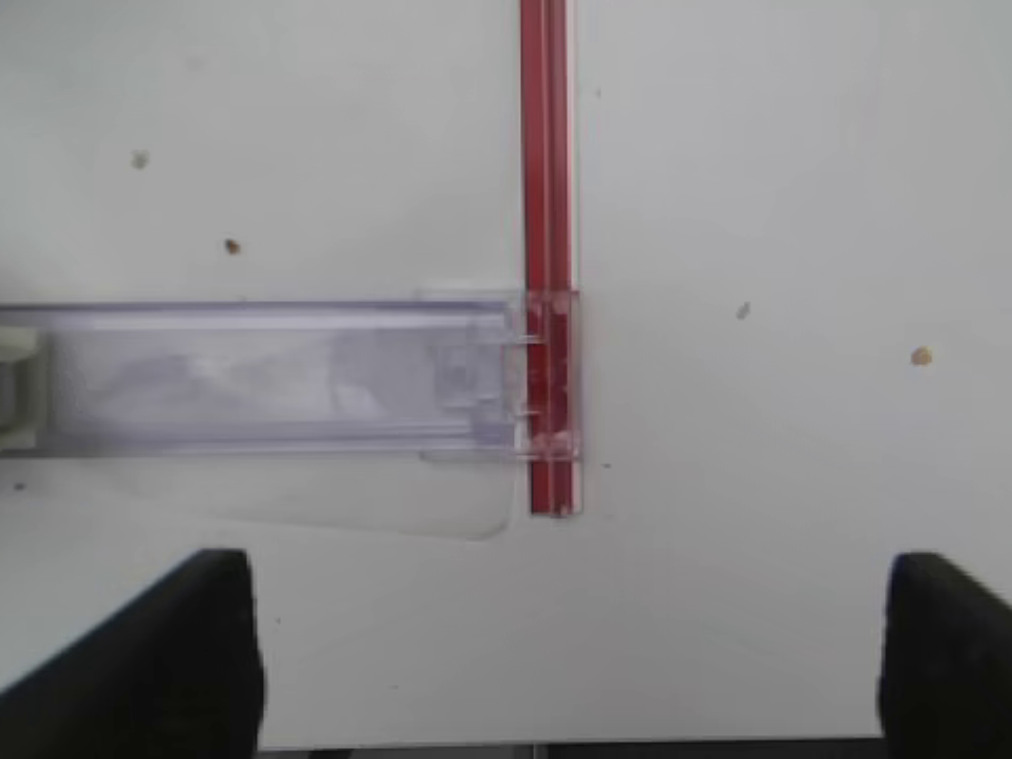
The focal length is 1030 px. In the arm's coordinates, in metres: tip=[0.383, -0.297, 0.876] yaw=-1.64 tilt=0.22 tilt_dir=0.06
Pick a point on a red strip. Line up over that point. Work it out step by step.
Red strip: pixel (547, 138)
Spot straight below the gripper: (582, 412)
Gap right in the image ≈ -0.008 m
Gap up in the image ≈ 0.062 m
Image right, in the arm's axes = (cos(yaw), sin(yaw)) = (cos(-1.64), sin(-1.64)) = (-0.069, -0.998)
Image up, in the arm's axes = (-sin(yaw), cos(yaw)) = (0.998, -0.069)
Move = gap right · image right + gap up · image up = -0.008 · (-0.069, -0.998) + 0.062 · (0.998, -0.069) = (0.062, 0.004) m
New position = tip + move = (0.383, -0.297) + (0.062, 0.004) = (0.445, -0.293) m
Length of the move = √(0.062² + 0.004²) = 0.062 m
Lined up before the move (within 0.02 m)? 0.062 ≥ 0.02, so no
